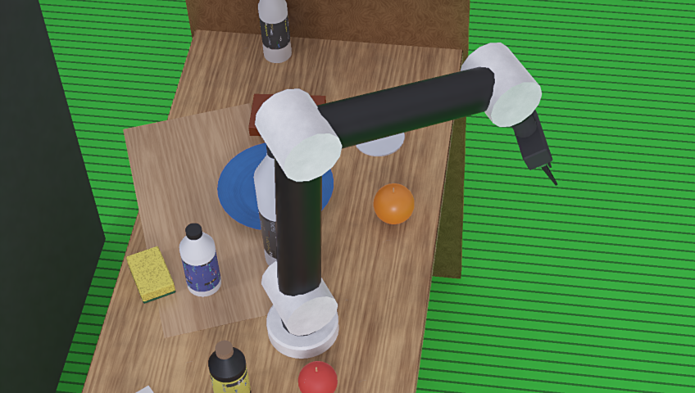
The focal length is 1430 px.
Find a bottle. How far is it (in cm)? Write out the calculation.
Position in the image: (200, 261)
Edge pixels: (182, 263), (216, 256)
Span in the image = √((216 − 182)² + (263 − 256)²) = 35 px
Actual span ≈ 6.4 cm
Distance from the camera = focal length × actual span / span in the image = 1430 × 6.4 / 35 = 261.5 cm
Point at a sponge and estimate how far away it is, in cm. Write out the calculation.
Position in the image: (151, 274)
Edge pixels: (134, 281), (166, 268)
Span in the image = √((166 − 134)² + (281 − 268)²) = 35 px
Actual span ≈ 6.4 cm
Distance from the camera = focal length × actual span / span in the image = 1430 × 6.4 / 35 = 261.5 cm
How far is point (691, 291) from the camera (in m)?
3.637
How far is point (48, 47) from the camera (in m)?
3.257
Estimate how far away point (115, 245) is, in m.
3.812
